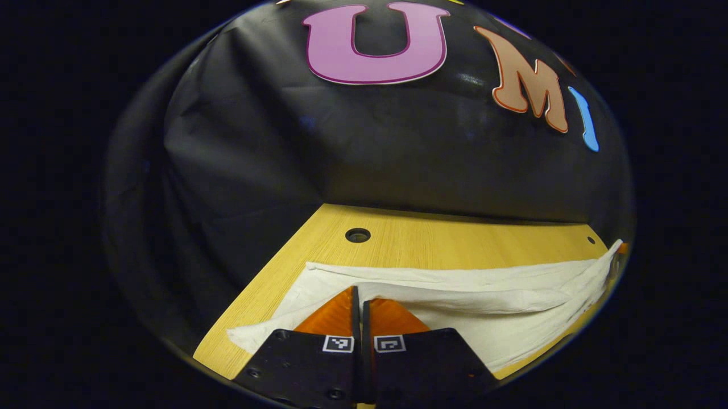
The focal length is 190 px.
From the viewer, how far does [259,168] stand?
15.47 inches

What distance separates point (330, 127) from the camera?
0.345 m

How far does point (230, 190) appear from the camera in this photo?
0.385m

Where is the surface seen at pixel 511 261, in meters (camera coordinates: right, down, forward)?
(0.299, 0.123, 0.268)

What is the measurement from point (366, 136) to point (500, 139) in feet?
0.961

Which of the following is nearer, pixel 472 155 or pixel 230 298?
pixel 472 155

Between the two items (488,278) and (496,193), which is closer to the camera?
(488,278)

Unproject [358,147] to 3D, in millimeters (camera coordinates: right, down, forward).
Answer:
(-14, -147, 367)

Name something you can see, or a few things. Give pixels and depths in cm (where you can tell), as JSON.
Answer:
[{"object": "yellow wooden table", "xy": [432, 243], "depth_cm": 34.4}, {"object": "white trousers", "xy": [500, 307]}]

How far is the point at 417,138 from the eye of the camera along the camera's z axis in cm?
32.8

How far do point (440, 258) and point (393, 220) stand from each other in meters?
0.160

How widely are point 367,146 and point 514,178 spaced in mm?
363

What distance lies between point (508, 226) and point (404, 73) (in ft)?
1.581

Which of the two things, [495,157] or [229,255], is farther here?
[229,255]

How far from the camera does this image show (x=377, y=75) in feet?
0.828

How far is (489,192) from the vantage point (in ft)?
1.195

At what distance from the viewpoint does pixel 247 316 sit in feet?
0.573

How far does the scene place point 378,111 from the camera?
307 mm
